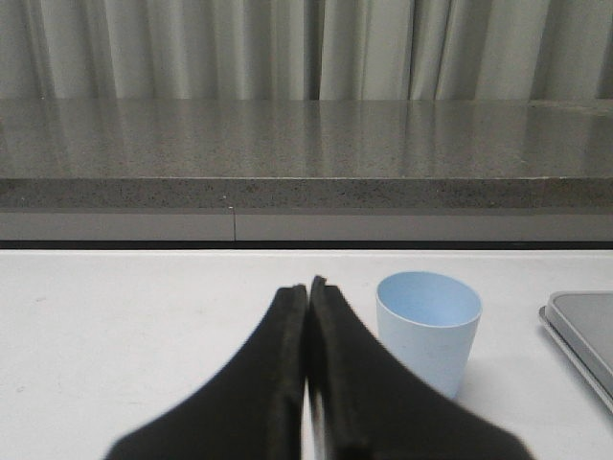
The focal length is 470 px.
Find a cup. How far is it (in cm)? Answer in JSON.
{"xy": [428, 311], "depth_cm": 38.6}
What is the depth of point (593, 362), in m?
0.356
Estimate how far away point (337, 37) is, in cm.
110.0
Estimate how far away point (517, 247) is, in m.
0.606
